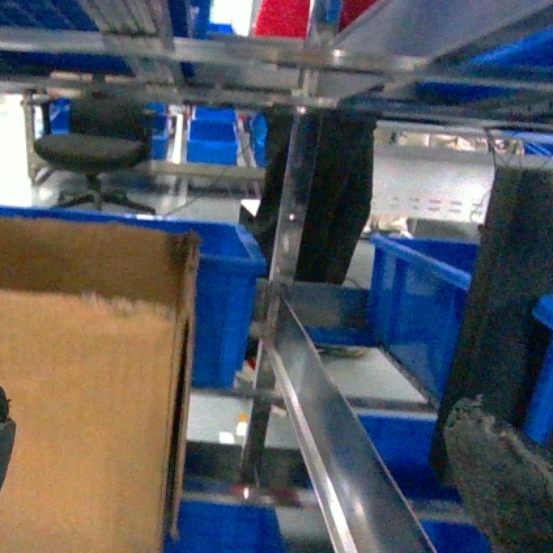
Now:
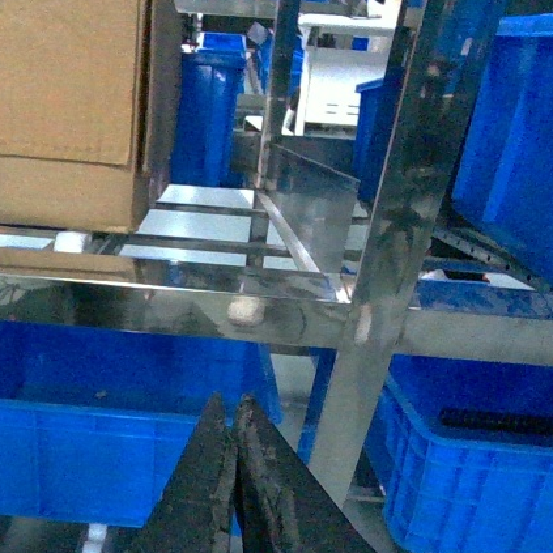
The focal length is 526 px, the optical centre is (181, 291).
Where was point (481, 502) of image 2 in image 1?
out of view
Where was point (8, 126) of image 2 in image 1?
[9, 498]
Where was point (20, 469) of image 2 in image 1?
out of view
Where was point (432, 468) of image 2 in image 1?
out of view
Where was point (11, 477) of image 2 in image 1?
out of view
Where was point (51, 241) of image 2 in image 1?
out of view
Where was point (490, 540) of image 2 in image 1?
out of view
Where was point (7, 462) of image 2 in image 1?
out of view
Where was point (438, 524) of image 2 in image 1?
out of view
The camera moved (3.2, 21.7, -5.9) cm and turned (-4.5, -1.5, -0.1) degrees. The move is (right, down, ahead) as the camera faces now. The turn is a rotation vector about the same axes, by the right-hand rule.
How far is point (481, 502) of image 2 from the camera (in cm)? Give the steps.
Same point in image 1: out of view, so can't triangulate
Depth by eye: about 59.5 cm
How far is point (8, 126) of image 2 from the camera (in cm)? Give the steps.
Same point in image 1: (9, 498)
Lens distortion: small
Corrected for the turn = (9, 498) rotated by (4.5, 1.5, 0.1) degrees = (28, 450)
Shift in y = 450 - 126 = 324 px
Pixels from centre = 450 - 291 = 159 px
Depth = (focal length * move down - pixels from centre * move ahead) / shift = (526 * 21.7 - 159 * (-5.9)) / 324 = (11414.2 - (-938.1)) / 324 = 12352.3 / 324 = 38.1 cm
